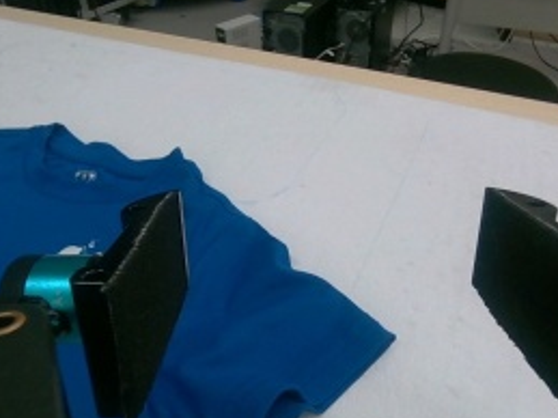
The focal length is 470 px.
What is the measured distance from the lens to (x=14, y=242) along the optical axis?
0.29 meters

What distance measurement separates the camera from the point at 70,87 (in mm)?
468

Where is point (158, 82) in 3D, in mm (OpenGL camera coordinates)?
(-119, 124, -467)

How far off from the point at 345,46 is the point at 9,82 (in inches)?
57.58

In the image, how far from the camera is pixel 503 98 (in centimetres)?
42.9

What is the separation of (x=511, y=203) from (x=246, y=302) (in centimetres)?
17.7

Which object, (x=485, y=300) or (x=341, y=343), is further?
(x=341, y=343)

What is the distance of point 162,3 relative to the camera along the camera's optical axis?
8.838 ft

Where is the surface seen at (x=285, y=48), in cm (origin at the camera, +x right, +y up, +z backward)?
(2.3, 56.7, -167.4)

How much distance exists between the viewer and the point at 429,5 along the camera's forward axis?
8.098 ft

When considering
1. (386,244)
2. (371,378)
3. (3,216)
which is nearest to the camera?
(371,378)

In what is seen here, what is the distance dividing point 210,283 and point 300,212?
0.273 feet

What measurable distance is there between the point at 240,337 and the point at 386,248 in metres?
0.11

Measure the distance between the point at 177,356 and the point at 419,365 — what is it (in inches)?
4.60

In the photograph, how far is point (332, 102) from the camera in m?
0.42

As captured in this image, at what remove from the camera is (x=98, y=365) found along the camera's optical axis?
73 mm

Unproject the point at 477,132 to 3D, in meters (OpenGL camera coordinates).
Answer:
(0.161, 0.062, -0.379)

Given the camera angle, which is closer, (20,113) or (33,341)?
(33,341)

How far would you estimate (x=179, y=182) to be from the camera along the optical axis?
32.2cm

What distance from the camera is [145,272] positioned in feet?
0.28

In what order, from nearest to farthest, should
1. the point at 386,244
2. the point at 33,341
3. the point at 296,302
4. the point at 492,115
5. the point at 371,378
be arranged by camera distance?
1. the point at 33,341
2. the point at 371,378
3. the point at 296,302
4. the point at 386,244
5. the point at 492,115

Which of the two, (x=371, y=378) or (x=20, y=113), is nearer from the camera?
(x=371, y=378)

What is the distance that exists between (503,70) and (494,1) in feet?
2.25
